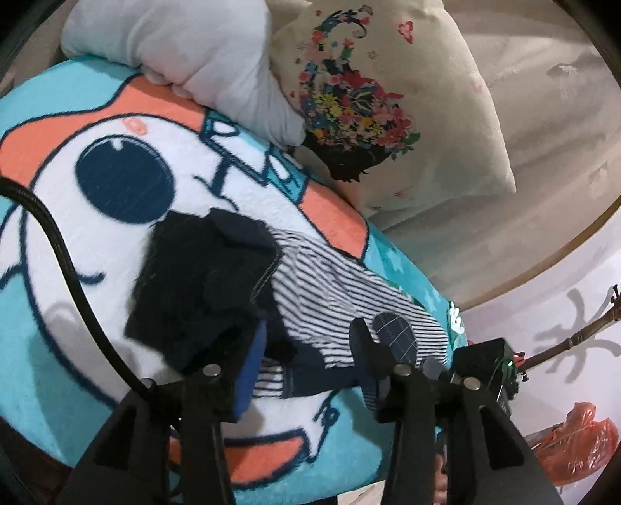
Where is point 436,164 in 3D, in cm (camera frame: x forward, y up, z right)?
(25.3, 12.2, 16.2)

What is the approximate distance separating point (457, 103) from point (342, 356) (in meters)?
0.287

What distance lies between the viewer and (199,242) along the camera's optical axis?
0.139 m

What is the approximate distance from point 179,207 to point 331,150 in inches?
7.91

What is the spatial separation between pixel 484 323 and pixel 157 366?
1232 millimetres

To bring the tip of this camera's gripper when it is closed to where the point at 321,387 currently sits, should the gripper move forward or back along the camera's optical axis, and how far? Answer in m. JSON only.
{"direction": "forward", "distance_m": 0.042}

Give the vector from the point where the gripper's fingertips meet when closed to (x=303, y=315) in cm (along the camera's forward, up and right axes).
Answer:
(6.0, -0.9, -0.3)

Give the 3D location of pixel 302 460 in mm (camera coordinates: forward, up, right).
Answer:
(137, -154, -4)

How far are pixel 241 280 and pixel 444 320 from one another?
1.830 ft

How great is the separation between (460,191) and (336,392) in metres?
0.315

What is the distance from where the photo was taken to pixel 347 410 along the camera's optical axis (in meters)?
0.195

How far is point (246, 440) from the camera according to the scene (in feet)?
0.405

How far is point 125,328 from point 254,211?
0.162 m

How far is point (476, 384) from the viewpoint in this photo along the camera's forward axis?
0.067 metres

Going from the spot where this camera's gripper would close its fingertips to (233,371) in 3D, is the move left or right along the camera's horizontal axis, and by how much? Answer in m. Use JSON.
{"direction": "left", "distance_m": 0.027}

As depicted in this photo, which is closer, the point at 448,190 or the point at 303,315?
the point at 303,315

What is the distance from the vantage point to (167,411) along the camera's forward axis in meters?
0.061

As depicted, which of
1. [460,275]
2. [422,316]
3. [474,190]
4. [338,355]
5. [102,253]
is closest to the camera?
[102,253]

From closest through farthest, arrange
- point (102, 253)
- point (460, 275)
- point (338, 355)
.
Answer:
point (102, 253), point (338, 355), point (460, 275)

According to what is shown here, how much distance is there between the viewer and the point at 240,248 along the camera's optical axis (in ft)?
0.500

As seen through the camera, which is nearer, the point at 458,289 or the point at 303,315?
the point at 303,315

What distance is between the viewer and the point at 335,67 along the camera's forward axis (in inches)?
7.56

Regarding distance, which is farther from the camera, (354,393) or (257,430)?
(354,393)

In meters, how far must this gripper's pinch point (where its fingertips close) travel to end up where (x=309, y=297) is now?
0.071

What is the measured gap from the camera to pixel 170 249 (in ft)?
0.422

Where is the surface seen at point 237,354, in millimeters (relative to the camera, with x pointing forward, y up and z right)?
(87, -37, -28)

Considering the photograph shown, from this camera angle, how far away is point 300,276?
0.200 m
